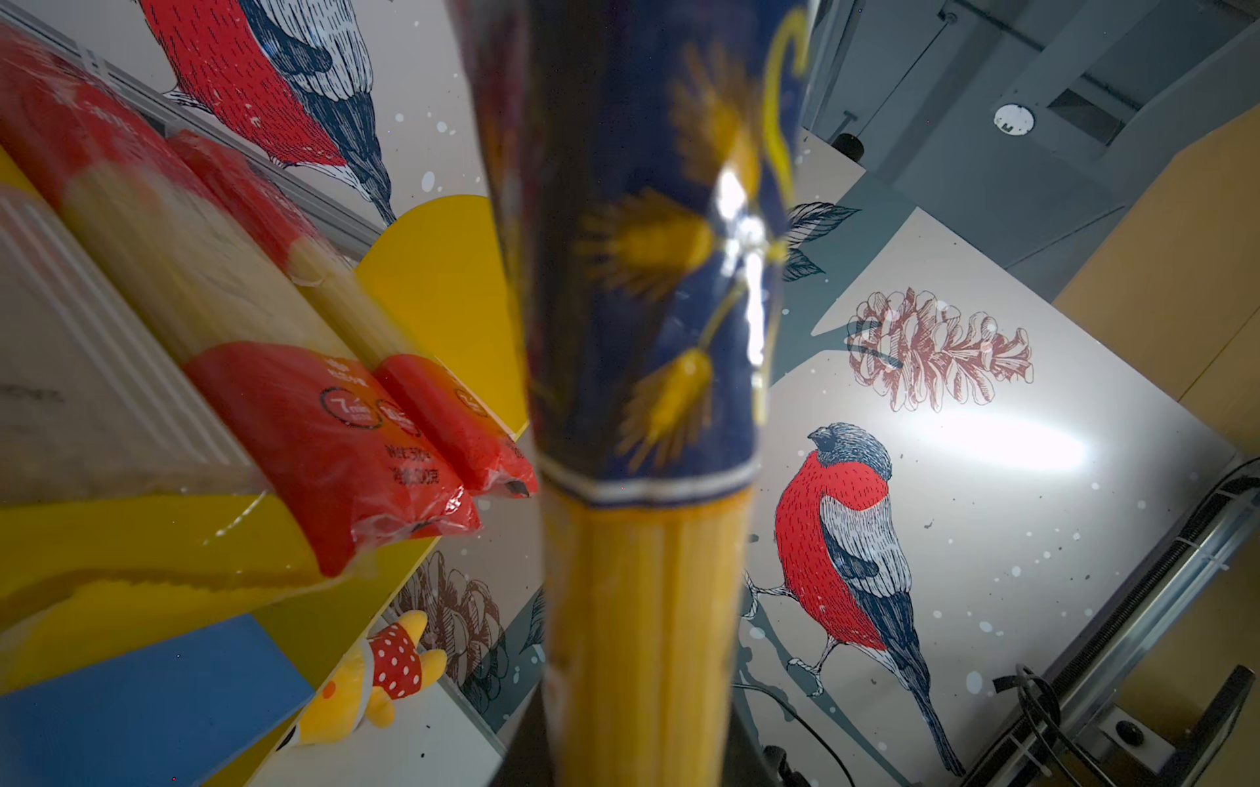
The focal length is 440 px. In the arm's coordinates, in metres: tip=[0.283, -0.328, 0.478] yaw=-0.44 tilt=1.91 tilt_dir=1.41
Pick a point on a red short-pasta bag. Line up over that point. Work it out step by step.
Red short-pasta bag: at (365, 484)
Where the gripper would land: (524, 774)
Gap right in the picture ≈ -0.073 m
Gap up in the picture ≈ 0.038 m
Picture right, in the arm's axes = (cos(yaw), sin(yaw)) = (cos(-0.44), sin(-0.44)) = (0.905, -0.426)
Picture up, in the arm's axes = (-sin(yaw), cos(yaw)) = (0.426, 0.905)
Move = gap right × picture right + gap up × picture up = -0.073 × (0.905, -0.426) + 0.038 × (0.426, 0.905) = (-0.050, 0.065) m
Target = tip + move = (0.283, -0.328) + (-0.050, 0.065) = (0.233, -0.263) m
Distance to move = √((-0.050)² + 0.065²) = 0.082 m
Already lined up (within 0.02 m)? 0.082 ≥ 0.02, so no
